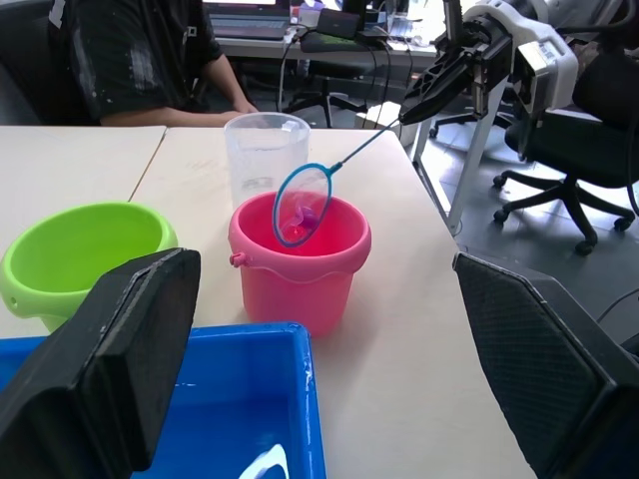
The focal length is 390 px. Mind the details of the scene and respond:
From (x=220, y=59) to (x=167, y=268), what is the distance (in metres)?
1.110

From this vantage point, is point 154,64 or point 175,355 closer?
point 175,355

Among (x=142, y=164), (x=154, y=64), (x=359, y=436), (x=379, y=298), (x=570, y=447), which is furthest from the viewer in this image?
(x=154, y=64)

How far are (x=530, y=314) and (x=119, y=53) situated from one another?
951mm

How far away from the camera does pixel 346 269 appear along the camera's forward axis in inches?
11.59

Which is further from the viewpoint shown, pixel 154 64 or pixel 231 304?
pixel 154 64

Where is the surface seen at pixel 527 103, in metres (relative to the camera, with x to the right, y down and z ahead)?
(0.167, -0.109, 0.309)

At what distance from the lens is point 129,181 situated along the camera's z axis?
55.3 centimetres

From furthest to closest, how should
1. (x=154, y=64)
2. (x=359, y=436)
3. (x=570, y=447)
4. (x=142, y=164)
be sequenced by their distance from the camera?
(x=154, y=64), (x=142, y=164), (x=359, y=436), (x=570, y=447)

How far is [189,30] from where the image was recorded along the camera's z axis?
0.983 meters

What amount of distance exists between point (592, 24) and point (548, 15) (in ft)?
0.124

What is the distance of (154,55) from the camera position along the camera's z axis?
0.858 meters

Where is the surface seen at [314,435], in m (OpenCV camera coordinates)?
(-0.002, 0.097, 0.194)

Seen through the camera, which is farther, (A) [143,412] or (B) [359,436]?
(B) [359,436]

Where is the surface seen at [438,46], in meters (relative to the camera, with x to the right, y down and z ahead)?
(0.105, -0.169, 0.339)

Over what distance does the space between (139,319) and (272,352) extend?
0.199 metres

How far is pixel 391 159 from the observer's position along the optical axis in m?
0.629

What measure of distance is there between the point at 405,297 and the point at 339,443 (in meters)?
0.161

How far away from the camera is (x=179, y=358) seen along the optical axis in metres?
0.080

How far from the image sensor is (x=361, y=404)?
0.291 meters

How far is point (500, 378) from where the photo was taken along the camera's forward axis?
7.8cm

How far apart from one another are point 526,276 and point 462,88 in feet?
0.973

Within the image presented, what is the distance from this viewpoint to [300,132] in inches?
17.18
